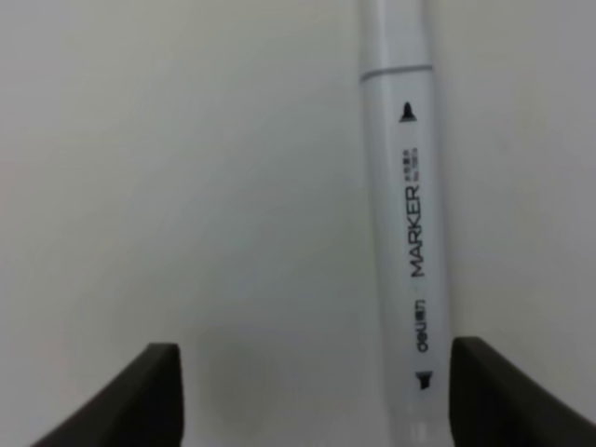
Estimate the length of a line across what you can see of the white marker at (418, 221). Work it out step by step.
True span ≈ 1.8 cm
Edges: (372, 225), (444, 220)
Apparent span = √((444 − 372)² + (225 − 220)²) = 72 px
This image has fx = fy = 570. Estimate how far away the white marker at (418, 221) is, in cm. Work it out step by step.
Distance = focal length × true span ÷ apparent span = 570 × 1.8 ÷ 72 = 14.2 cm
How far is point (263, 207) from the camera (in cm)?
14.5
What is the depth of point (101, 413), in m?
0.088
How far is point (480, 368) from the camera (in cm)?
10.0
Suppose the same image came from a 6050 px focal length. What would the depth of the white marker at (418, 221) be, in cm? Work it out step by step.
Distance = focal length × true span ÷ apparent span = 6050 × 1.8 ÷ 72 = 151.2 cm
